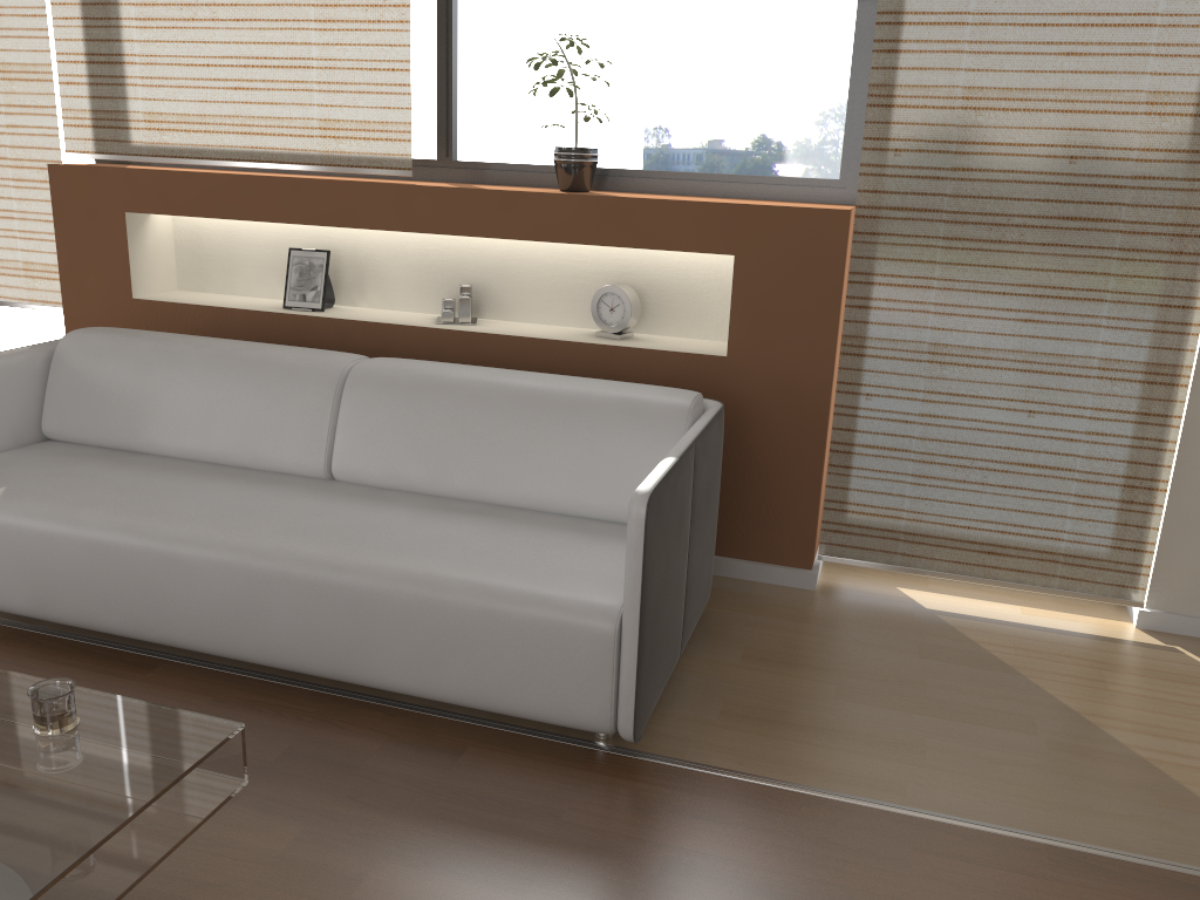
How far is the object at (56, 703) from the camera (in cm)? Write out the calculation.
Opposite edges: (53, 678), (53, 735)
True span ≈ 10.4 cm
Apparent span = 735 - 678 = 57 px
Focal length ≈ 1040 px
Distance from the camera = focal length · true span / apparent span = 1040 · 10.4 / 57 = 189.8 cm
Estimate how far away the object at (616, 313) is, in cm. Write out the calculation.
Opposite edges: (616, 285), (616, 335)
True span ≈ 16.8 cm
Apparent span = 335 - 285 = 50 px
Distance from the camera = focal length · true span / apparent span = 1040 · 16.8 / 50 = 349.4 cm
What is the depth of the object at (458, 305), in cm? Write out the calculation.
Opposite edges: (435, 320), (476, 320)
True span ≈ 14.4 cm
Apparent span = 476 - 435 = 41 px
Distance from the camera = focal length · true span / apparent span = 1040 · 14.4 / 41 = 365.3 cm
